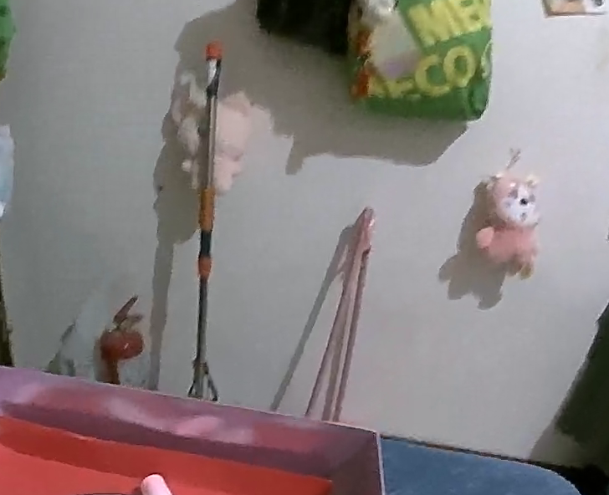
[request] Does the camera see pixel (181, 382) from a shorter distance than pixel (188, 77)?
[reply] No
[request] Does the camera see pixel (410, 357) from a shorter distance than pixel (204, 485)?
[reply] No
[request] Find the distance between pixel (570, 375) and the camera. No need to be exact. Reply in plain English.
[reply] Somewhere near 1.4 meters.
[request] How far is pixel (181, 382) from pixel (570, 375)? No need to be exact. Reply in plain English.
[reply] About 1.2 meters, straight-line.
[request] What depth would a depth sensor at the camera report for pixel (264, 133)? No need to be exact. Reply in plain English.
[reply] Its depth is about 1.3 meters.
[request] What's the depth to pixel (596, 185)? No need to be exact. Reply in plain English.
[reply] It's 1.2 meters away.
